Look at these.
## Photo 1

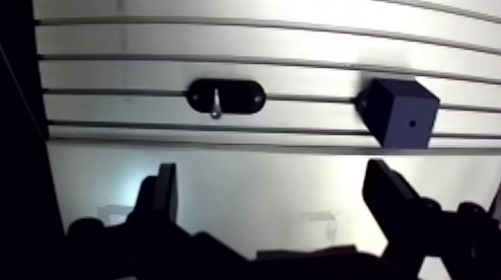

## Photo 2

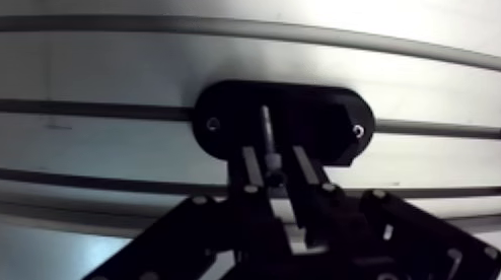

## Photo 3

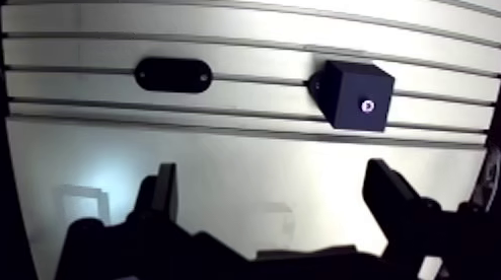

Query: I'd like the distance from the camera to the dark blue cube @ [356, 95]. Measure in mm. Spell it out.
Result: Four hundred seventy-four millimetres.
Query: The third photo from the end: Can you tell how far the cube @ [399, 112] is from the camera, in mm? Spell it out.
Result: Four hundred seventy-nine millimetres.
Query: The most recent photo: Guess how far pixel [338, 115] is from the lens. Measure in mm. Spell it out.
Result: Four hundred eighty-two millimetres.
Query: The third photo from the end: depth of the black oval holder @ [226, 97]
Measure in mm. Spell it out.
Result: Five hundred six millimetres.
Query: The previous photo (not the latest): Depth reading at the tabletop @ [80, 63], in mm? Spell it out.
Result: One hundred ninety-two millimetres.
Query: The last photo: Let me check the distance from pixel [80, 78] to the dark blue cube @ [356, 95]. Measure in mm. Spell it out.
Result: Three hundred seventy-four millimetres.
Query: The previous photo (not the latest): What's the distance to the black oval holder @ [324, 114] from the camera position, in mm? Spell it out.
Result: Two hundred eight millimetres.
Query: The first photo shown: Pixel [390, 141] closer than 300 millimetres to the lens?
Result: No.
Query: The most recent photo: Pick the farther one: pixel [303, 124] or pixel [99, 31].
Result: Pixel [303, 124].
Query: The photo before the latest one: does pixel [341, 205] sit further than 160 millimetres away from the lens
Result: No.
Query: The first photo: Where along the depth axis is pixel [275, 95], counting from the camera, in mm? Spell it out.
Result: Five hundred thirty-five millimetres.
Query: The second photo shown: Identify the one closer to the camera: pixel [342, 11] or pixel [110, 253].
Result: Pixel [342, 11].
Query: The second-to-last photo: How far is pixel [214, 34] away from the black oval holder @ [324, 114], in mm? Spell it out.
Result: Seventy-two millimetres.
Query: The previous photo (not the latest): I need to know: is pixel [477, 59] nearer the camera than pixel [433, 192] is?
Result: Yes.
